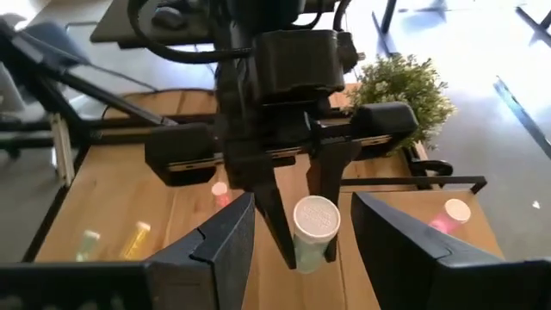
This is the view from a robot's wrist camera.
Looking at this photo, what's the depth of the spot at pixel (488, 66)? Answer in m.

~2.170 m

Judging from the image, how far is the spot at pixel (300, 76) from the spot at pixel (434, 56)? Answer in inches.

~101.7 in

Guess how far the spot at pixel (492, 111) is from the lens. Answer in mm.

~1879 mm

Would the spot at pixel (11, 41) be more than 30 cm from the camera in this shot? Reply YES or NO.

YES

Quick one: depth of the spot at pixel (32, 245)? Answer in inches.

~20.0 in

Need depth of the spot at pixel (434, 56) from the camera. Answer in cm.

~227.6 cm

